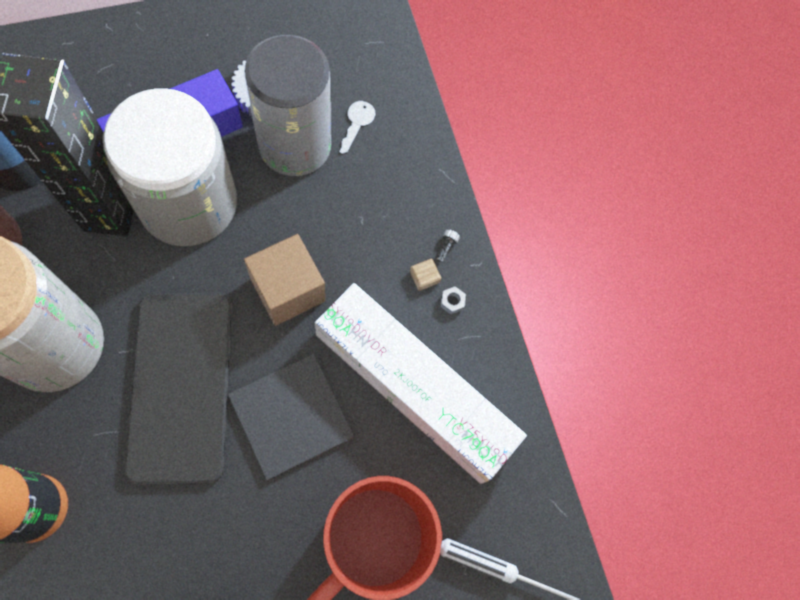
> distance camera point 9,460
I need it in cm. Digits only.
58.9
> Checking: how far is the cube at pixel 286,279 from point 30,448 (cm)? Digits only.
24.3
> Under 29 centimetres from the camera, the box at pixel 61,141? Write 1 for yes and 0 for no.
0
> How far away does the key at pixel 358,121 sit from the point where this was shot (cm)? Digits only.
70.3
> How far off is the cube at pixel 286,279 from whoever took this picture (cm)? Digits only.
60.2
